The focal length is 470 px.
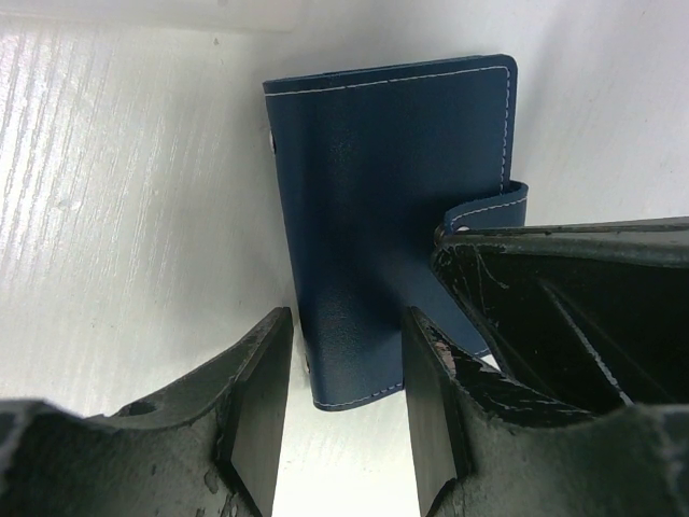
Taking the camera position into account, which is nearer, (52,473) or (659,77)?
(52,473)

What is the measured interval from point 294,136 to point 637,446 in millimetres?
108

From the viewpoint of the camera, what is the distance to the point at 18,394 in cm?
13.0

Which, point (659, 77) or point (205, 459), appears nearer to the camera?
point (205, 459)

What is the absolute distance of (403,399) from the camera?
181 millimetres

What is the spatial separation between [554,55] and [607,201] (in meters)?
0.066

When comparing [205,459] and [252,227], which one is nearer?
[205,459]

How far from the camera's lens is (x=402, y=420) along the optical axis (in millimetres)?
185

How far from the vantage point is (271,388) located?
10.7 centimetres

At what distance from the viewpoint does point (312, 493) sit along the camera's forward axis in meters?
0.179

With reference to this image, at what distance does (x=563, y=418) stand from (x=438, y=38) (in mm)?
119

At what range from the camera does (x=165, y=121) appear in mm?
122

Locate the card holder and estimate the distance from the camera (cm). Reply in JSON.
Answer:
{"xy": [394, 194], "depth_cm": 13.6}

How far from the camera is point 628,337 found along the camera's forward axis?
0.293 feet

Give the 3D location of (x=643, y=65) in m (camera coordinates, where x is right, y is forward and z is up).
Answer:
(0.114, 0.174, 0.074)

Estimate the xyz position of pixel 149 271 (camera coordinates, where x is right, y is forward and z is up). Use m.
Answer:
(-0.055, 0.132, -0.004)

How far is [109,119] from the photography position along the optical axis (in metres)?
0.118

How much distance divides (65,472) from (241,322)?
11.1 centimetres
